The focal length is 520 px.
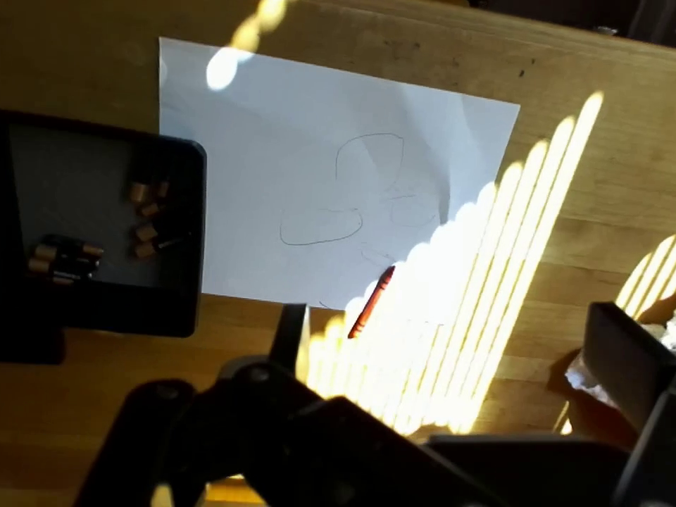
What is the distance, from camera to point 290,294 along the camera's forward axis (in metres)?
0.48

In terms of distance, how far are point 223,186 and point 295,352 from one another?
0.33 meters

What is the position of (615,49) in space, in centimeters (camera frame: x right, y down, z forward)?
(20.9, -15.3, 38.4)

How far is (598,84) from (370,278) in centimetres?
24.5

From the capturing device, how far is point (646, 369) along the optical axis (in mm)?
125

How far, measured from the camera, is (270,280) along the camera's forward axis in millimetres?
476

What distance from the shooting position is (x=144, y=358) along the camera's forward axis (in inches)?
20.09

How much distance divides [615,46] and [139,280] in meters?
0.43

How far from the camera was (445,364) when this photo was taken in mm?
530

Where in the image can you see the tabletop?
(645, 175)

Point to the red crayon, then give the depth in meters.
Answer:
(371, 303), 0.485 meters

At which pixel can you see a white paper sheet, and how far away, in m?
(301,175), 0.428 m

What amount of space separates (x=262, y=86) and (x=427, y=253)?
0.20 metres

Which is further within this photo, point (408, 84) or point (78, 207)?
point (78, 207)

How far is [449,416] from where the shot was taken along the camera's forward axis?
56.3 cm

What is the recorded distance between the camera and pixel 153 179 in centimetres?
42.2

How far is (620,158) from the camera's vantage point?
0.43 m

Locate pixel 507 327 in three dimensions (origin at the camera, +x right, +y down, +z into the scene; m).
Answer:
(0.169, 0.074, 0.511)

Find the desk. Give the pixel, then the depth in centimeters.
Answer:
(570, 257), 47.3 centimeters

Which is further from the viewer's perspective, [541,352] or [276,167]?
[541,352]

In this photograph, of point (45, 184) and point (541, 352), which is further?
point (541, 352)
